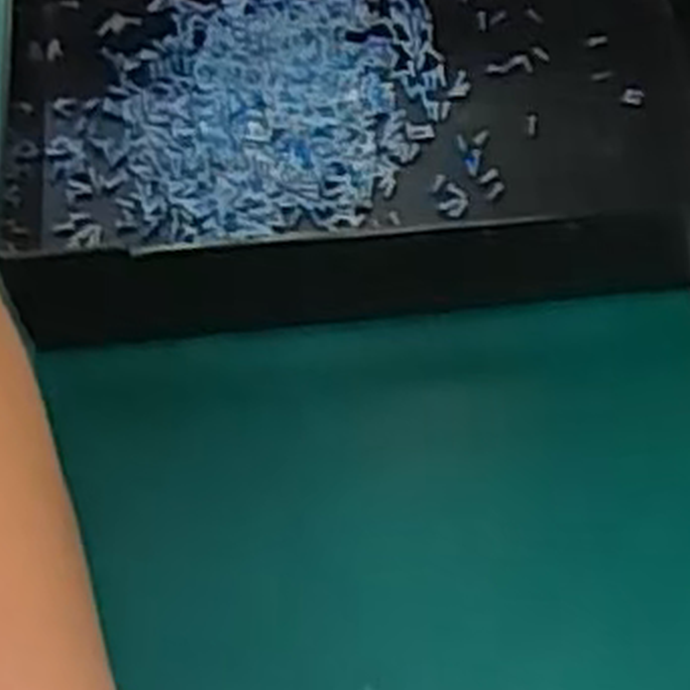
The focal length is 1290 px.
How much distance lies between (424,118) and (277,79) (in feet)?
0.186

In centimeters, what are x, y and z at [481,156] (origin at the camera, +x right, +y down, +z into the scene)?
(5.0, -6.9, 46.4)

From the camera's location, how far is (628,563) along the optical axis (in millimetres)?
407

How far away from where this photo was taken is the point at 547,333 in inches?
17.19

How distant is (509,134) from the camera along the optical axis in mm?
467

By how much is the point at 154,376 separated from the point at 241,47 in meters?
0.138

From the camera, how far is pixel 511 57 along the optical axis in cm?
48.9

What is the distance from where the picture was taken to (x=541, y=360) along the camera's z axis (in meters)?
0.434

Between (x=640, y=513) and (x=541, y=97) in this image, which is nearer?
(x=640, y=513)

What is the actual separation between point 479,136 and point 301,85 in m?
0.069

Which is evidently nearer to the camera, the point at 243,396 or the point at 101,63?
the point at 243,396

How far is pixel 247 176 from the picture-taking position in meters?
0.456

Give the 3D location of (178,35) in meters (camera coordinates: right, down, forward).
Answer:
(-0.063, -0.117, 0.485)

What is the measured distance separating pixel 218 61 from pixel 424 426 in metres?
0.161

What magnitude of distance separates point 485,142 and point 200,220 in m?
0.107

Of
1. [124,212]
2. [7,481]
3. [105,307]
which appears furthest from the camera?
[124,212]

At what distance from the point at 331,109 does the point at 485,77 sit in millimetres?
61

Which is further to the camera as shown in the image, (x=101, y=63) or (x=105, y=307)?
(x=101, y=63)

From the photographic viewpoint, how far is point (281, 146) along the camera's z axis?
46.3 centimetres

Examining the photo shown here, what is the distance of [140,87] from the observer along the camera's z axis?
18.67 inches

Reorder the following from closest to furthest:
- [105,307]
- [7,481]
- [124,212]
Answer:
1. [7,481]
2. [105,307]
3. [124,212]

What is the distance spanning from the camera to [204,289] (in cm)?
41.2

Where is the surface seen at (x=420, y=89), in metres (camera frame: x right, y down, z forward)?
(0.028, -0.096, 0.479)
